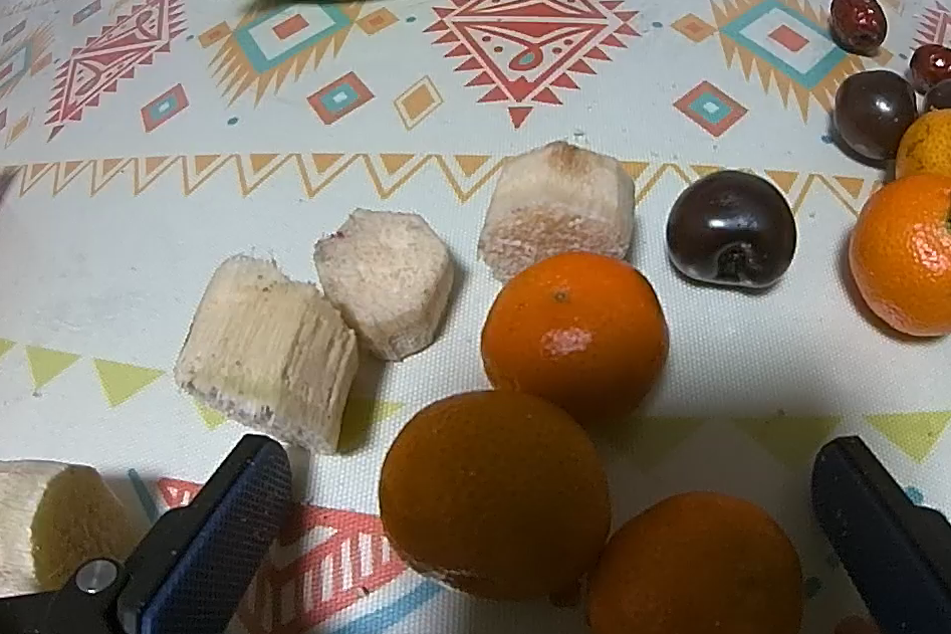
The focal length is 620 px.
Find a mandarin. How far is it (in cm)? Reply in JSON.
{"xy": [577, 335], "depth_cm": 10.1}
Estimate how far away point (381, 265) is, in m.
0.121
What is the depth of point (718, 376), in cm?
12.5
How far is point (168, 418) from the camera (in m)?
0.117
